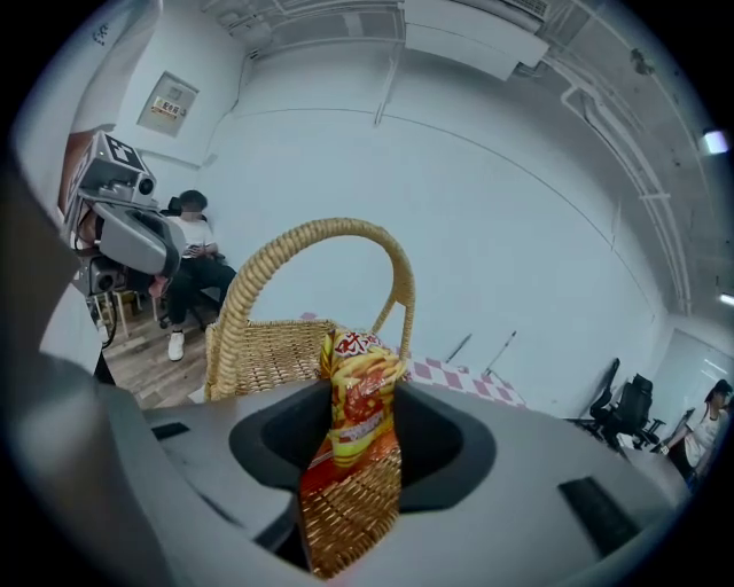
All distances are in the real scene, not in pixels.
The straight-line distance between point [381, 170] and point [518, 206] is 41.1 in.
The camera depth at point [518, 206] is 37.2 in.
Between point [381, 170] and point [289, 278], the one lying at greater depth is point [289, 278].
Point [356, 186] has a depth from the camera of 43.4 in.
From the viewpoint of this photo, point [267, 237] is 50.7 in away.
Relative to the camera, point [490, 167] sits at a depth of 36.4 in.
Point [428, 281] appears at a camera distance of 45.9 in.
